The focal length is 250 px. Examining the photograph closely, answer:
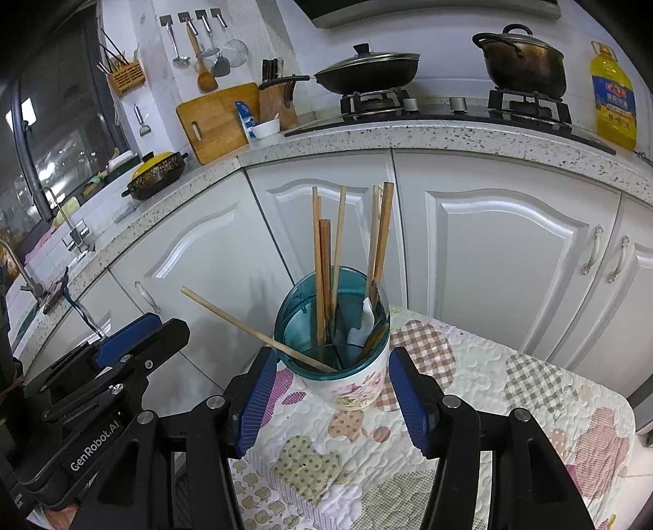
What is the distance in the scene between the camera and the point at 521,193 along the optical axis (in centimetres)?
30.1

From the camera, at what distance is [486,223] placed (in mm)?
381

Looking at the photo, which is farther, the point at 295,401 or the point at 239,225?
the point at 239,225

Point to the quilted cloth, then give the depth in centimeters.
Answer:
[509,405], 22.8 centimeters

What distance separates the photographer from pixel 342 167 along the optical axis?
0.48m

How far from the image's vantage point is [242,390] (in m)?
0.09

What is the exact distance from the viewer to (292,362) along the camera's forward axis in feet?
0.77

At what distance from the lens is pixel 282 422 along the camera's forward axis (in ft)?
0.98

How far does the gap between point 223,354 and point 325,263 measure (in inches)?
24.88

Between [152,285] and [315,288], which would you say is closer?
[315,288]

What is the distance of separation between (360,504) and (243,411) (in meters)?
0.24

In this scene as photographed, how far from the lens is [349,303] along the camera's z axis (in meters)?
0.29

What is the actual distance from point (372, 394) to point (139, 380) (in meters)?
0.24

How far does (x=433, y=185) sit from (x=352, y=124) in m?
0.21

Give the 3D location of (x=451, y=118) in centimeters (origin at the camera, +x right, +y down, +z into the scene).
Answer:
(21.9, -30.5, 33.2)

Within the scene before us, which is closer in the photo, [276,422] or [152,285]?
[276,422]

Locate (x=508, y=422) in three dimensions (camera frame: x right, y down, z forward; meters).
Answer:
(0.063, 0.047, 0.062)

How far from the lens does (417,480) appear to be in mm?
204
